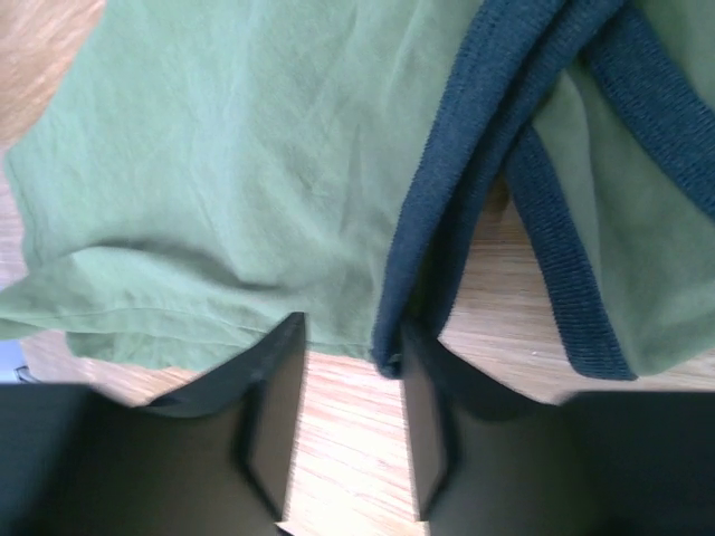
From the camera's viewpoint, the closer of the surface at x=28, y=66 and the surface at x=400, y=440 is the surface at x=400, y=440.
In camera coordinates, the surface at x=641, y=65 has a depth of 10.7 cm.
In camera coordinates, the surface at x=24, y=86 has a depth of 38.7 cm.
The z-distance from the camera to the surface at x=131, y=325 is 31.7 cm.
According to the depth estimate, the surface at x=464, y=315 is 17.2 cm from the camera.
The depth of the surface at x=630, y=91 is 11.0 cm.
